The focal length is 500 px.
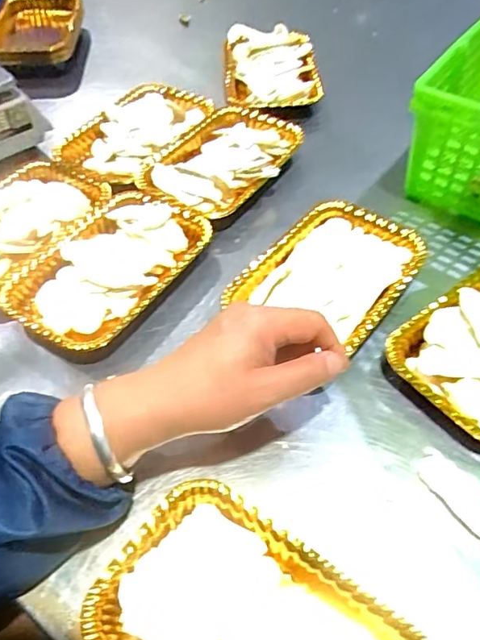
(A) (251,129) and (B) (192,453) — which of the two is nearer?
(B) (192,453)

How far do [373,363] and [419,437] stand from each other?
0.227ft

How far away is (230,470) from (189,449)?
0.113 ft

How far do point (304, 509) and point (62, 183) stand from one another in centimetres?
41.3

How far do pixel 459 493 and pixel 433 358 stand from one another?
108mm

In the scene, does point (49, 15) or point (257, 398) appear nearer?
point (257, 398)

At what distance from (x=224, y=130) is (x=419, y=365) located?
1.190 feet

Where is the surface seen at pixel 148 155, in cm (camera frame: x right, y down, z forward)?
(-10.2, -18.3, 57.1)

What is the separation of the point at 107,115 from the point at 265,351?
426mm

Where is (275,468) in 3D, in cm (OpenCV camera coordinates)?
(2.6, 10.8, 35.9)

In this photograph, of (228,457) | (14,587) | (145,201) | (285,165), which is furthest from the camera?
(285,165)

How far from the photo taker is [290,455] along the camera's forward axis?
366 millimetres

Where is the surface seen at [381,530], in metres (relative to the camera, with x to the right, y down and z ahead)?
(0.096, 0.143, 0.335)

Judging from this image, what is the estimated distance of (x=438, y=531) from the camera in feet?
1.09

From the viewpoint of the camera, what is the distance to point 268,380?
0.30 metres

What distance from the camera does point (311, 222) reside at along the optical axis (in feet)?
1.66

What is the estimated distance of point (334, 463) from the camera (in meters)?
0.36

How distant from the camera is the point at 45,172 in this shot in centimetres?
55.3

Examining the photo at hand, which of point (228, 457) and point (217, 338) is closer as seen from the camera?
point (217, 338)

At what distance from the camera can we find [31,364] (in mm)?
409

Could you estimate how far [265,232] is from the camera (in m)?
0.53

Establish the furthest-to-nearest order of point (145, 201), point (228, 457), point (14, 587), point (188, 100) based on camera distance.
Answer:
point (188, 100) → point (145, 201) → point (228, 457) → point (14, 587)

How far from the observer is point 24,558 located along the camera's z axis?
28.6 centimetres
